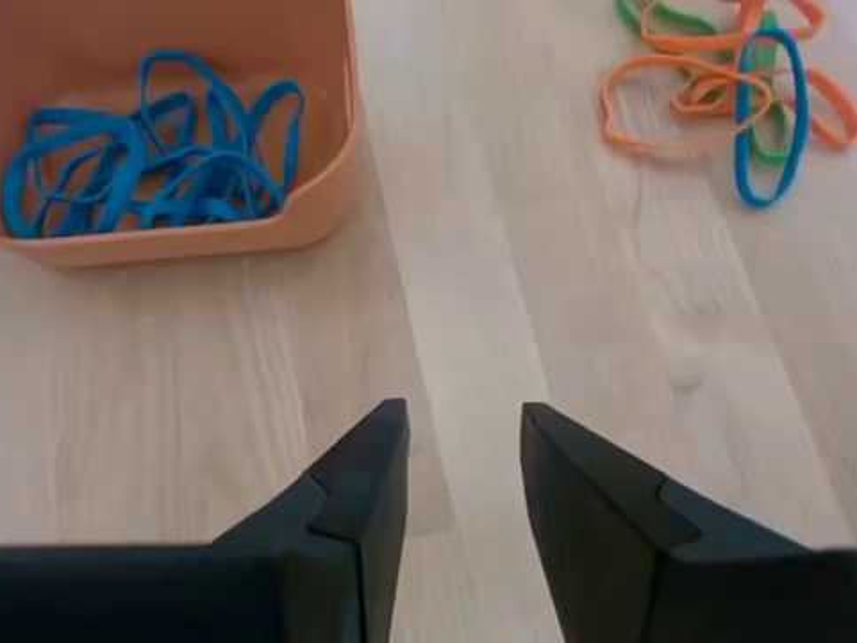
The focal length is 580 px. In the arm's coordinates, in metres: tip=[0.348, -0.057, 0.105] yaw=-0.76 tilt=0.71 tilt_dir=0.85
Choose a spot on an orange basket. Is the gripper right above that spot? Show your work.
Orange basket: at (29, 54)
Going straight down, the gripper lands at: (451, 479)
Error right in the image ≈ -0.168 m
Error up in the image ≈ 0.161 m
Image right, in the arm's axes = (cos(yaw), sin(yaw)) = (cos(-0.76), sin(-0.76)) = (0.725, -0.689)
Image up, in the arm's axes = (-sin(yaw), cos(yaw)) = (0.689, 0.725)
Move = error right * image right + error up * image up = -0.168 * (0.725, -0.689) + 0.161 * (0.689, 0.725) = (-0.011, 0.232) m
Goal = tip + move = (0.348, -0.057) + (-0.011, 0.232) = (0.337, 0.175) m
Length of the move = sqrt((-0.011)^2 + 0.232^2) = 0.232 m
Lined up (within 0.02 m)? 0.232 >= 0.02, so no
